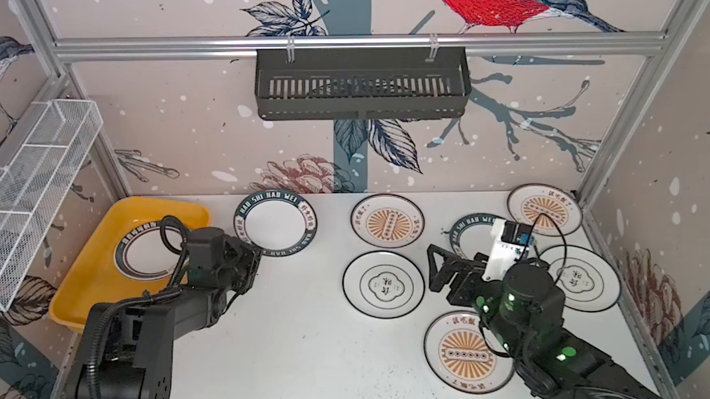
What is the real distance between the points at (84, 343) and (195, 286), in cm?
26.1
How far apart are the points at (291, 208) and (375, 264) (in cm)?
22.6
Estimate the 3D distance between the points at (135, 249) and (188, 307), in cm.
52.1
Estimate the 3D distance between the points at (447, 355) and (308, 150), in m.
0.57
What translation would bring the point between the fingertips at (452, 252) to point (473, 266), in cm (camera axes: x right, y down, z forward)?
0.3, 1.7, -10.4
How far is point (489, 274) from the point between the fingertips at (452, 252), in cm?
10.7
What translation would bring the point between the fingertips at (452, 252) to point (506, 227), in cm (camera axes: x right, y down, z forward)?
4.7, -3.8, -10.9
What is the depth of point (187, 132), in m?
1.12
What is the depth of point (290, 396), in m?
0.90
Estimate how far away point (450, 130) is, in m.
1.13
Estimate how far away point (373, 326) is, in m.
0.99
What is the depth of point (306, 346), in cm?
97.8
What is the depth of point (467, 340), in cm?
96.7
